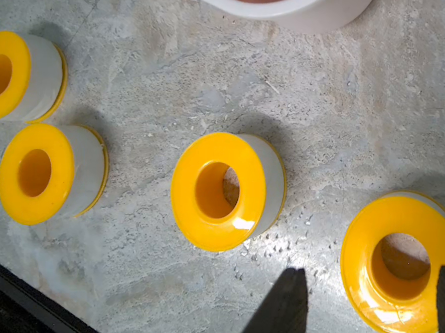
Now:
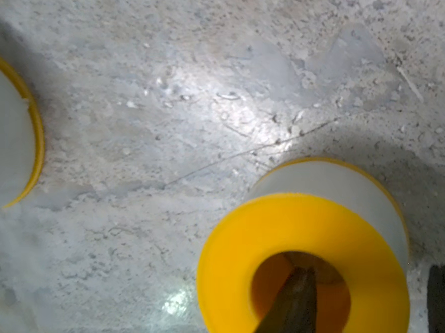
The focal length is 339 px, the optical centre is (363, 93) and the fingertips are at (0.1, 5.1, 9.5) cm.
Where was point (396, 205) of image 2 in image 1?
[275, 150]
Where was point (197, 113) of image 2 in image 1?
[180, 130]
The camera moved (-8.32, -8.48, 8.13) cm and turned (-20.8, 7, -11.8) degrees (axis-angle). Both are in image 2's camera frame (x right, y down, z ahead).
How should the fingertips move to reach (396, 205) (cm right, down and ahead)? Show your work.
Same point in image 1: (275, 150)
Lens distortion: small
Without the rotation = (275, 150) rotated by (20.8, -7, 11.8) degrees = (230, 1)
Disparity in y = 1 - 205 = -204 px
Pixels from centre = 1 - 93 = -92 px
Depth = (focal length · move down - pixels from centre · move ahead) / disparity = (339 · (-8.48) - (-92) · 8.13) / (-204) = (-2874.72 - (-747.96)) / (-204) = -2126.76 / (-204) = 10.4 cm
Right of the camera ≈ 1.0 cm
Down from the camera ≈ 3.2 cm
From the fingertips = (right, down, depth) - fingertips = (1.0, 3.2, 10.4) - (0.1, 5.1, 9.5) = (0.9, -1.9, 0.9) cm
If I closed now, would that point be between the fingertips? no
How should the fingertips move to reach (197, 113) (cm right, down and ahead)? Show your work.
Same point in image 1: (180, 130)
Lens distortion: small
Without the rotation = (180, 130) rotated by (20.8, -7, 11.8) degrees = (120, -46)
Disparity in y = -46 - 113 = -159 px
Pixels from centre = -46 - 93 = -139 px
Depth = (focal length · move down - pixels from centre · move ahead) / disparity = (339 · (-8.48) - (-139) · 8.13) / (-159) = (-2874.72 - (-1130.07)) / (-159) = -1744.65 / (-159) = 11.0 cm
Right of the camera = (x - centre x) · depth / focal length = (197 - 363) · 11.0 / 339 = -5.4 cm
Down from the camera = (y - centre y) · depth / focal length = (113 - 93) · 11.0 / 339 = 0.6 cm
From the fingertips = (right, down, depth) - fingertips = (-5.4, 0.6, 11.0) - (0.1, 5.1, 9.5) = (-5.5, -4.5, 1.5) cm
If I closed now, would that point be between the fingertips? no
